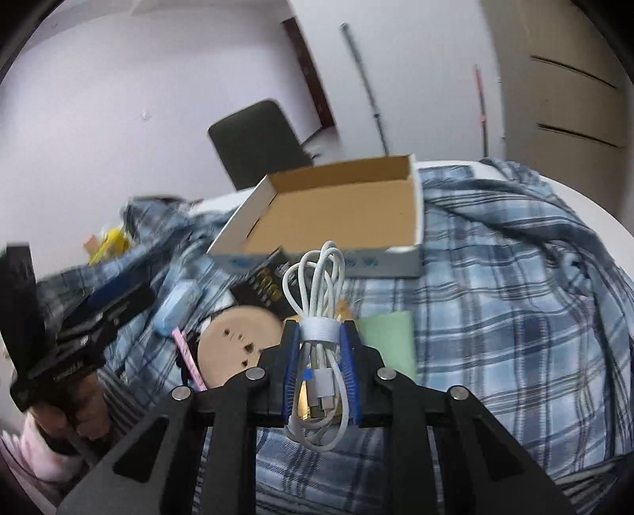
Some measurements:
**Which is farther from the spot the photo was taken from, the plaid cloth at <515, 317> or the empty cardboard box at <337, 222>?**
the empty cardboard box

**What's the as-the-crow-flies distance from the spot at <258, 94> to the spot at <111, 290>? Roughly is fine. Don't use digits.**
three hundred six centimetres

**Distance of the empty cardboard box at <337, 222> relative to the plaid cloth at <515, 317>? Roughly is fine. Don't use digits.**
twenty-three centimetres

